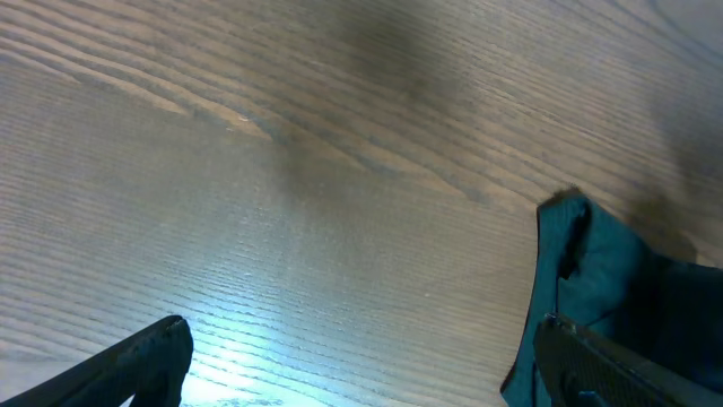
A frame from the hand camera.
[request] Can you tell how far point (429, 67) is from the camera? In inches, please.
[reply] 11.9 in
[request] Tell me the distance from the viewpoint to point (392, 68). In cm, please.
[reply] 29.6 cm
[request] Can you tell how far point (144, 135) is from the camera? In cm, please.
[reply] 25.9 cm
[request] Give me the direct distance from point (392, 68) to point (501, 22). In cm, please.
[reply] 10.9 cm
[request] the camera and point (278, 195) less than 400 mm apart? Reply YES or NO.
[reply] YES
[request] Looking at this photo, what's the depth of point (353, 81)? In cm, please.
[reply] 28.9 cm
